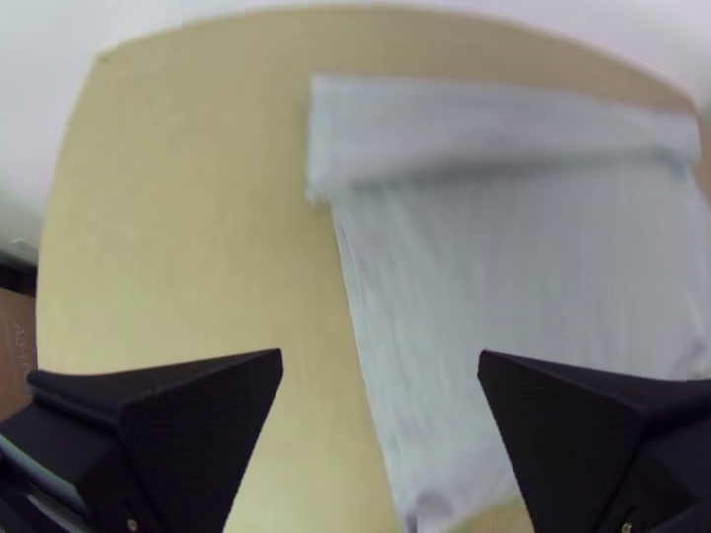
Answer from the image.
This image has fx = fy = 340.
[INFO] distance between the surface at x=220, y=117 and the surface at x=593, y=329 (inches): 16
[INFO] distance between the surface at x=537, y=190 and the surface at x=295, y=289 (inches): 10
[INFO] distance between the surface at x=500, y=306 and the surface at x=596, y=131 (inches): 12
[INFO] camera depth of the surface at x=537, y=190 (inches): 12
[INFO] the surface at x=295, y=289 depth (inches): 10
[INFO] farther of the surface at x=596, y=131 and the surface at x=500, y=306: surface at x=596, y=131
